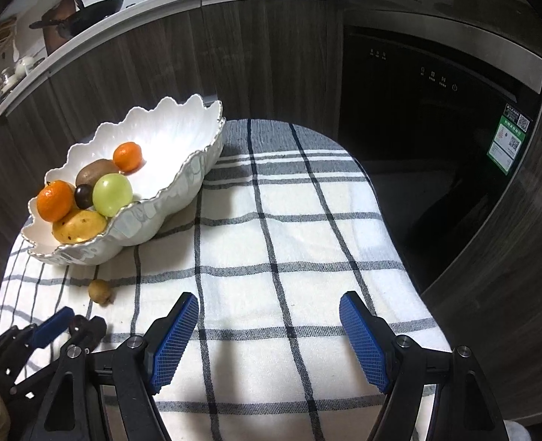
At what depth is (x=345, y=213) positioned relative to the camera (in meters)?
0.210

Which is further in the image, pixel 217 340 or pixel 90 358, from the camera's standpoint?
pixel 217 340

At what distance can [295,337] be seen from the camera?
0.458ft

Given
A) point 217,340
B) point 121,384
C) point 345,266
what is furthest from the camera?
point 345,266

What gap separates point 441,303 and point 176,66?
35.96 inches

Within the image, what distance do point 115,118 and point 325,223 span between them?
81.8 centimetres

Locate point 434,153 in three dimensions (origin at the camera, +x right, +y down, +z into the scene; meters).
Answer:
(0.293, -0.124, 0.328)

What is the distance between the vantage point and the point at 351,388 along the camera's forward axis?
111 millimetres

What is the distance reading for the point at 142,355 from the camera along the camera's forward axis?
6.4 centimetres

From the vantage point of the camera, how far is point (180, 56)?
530 millimetres

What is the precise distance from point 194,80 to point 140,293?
67.7 centimetres

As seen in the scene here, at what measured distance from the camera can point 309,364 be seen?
0.412 ft

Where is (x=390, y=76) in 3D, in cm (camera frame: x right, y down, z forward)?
(25.9, -31.7, 38.2)

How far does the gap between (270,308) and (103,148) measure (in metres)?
0.353

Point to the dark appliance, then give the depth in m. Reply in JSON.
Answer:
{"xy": [434, 143], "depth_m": 0.321}

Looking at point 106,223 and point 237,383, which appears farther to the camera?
point 106,223

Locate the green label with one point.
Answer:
[510, 141]

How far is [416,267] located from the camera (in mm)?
441

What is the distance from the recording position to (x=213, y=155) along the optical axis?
0.205 m
